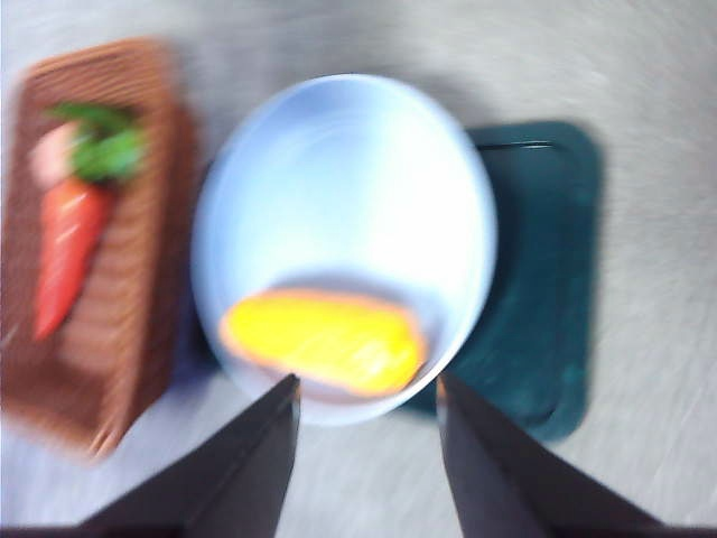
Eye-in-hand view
Of the corn at (354, 342) or the green vegetable at (108, 150), which one would someone be wrong to call the one on the left in this photo?
(A) the green vegetable
(B) the corn
Answer: B
From the camera's view, to catch the green vegetable at (108, 150) before it topples sideways into the corn at (354, 342), put the support on its left or right side?
(A) left
(B) right
Answer: B
